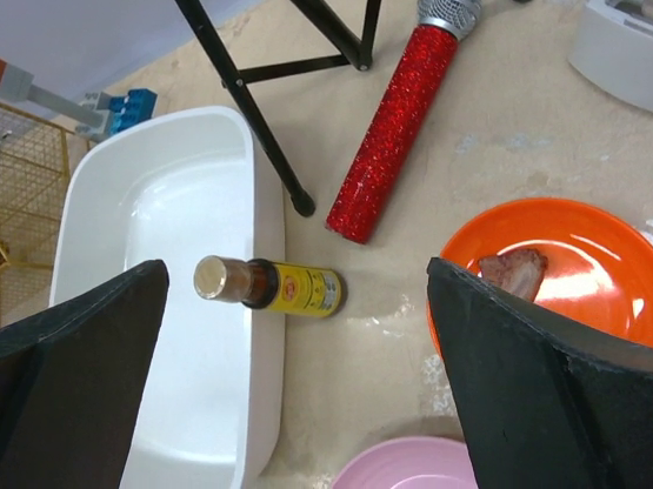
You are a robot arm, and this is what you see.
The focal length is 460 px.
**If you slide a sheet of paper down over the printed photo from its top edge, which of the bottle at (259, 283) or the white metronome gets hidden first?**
The white metronome.

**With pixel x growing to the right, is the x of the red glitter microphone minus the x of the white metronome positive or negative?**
Negative.

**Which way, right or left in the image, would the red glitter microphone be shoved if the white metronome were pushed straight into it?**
Left.

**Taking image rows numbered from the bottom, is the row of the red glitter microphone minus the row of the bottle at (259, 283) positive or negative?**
Positive.

